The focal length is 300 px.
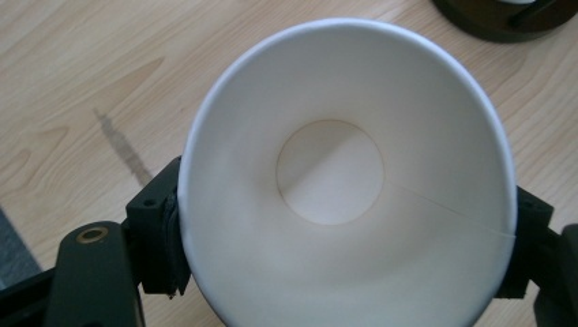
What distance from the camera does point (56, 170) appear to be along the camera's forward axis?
0.174m

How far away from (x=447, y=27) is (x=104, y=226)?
0.222m

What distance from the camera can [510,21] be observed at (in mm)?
182

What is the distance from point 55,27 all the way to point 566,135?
333 mm

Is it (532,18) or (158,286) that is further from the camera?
(532,18)

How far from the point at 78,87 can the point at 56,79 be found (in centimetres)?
1.5

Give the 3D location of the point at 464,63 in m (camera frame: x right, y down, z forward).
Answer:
(0.114, -0.065, 0.191)

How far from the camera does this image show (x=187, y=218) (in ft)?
0.234

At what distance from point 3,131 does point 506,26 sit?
314 mm

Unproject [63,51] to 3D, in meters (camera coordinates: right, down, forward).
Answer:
(-0.144, -0.072, 0.187)

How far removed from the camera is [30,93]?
7.17 inches

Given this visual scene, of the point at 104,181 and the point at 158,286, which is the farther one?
the point at 104,181

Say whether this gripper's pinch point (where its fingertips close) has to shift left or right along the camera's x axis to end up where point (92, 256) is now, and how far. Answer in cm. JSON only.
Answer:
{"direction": "left", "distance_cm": 4.8}

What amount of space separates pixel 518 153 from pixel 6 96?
0.318 m

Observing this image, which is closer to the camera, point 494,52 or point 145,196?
point 145,196

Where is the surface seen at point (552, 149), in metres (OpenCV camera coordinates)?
(0.164, -0.009, 0.182)

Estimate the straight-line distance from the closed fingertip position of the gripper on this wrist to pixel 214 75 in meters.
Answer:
0.112

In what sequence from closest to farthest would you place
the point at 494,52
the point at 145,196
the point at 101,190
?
the point at 145,196 < the point at 101,190 < the point at 494,52

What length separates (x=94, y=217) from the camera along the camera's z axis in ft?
0.556

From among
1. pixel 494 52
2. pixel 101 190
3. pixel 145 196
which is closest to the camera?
pixel 145 196

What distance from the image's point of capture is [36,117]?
0.179 metres

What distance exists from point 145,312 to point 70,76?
15.0 centimetres

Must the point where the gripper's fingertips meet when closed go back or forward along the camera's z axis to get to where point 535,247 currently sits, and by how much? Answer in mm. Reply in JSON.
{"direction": "back", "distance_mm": 46}

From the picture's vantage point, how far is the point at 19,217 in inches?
6.64

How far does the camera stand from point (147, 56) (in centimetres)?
18.8

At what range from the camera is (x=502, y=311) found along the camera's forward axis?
6.52 inches

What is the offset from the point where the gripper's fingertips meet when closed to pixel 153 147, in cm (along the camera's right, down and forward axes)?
(-9.1, -1.7, 6.4)
